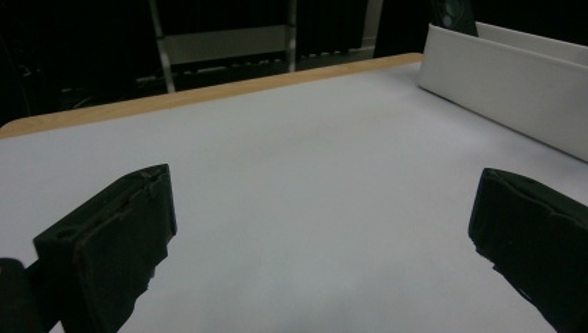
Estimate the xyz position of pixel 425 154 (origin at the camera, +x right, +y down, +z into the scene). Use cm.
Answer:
(14.7, -1.4, 33.7)

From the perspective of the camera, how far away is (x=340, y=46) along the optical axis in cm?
268.7

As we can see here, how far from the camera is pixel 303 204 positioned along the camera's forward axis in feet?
0.875

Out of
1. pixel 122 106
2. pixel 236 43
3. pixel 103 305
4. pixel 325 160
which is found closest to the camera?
pixel 103 305

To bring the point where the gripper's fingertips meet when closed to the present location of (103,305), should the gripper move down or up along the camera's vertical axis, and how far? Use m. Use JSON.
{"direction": "down", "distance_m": 0.021}

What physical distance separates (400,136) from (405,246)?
17.0 centimetres

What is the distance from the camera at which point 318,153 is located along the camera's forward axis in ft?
1.085

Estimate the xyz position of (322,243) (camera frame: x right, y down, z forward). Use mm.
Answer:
(22, 59, 233)

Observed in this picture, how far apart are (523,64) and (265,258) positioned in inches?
14.58

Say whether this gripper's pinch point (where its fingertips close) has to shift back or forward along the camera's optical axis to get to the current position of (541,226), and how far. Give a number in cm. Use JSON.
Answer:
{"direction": "back", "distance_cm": 4.5}

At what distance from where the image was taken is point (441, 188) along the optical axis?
293 mm

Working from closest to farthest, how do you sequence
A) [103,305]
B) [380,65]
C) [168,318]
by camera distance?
[103,305], [168,318], [380,65]

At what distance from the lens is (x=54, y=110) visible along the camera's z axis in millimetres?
1527

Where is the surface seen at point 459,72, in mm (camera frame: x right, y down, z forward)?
(233, -133, 422)

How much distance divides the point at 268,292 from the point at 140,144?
229mm

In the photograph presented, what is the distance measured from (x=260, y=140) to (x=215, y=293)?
188 mm

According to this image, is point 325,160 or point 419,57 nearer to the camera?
point 325,160

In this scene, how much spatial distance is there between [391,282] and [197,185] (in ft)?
0.607

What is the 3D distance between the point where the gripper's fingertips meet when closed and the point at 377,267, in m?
0.134

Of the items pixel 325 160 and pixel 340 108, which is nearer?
pixel 325 160

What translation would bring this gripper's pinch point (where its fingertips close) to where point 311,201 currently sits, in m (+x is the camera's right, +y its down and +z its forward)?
(0.006, 0.024, 0.157)

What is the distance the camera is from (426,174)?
1.015 feet

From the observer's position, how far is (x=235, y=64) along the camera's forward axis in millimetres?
2238

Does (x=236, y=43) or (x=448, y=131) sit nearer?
(x=448, y=131)

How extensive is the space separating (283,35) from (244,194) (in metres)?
1.784

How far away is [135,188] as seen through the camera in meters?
0.074

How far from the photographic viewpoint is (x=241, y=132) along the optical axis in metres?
0.360
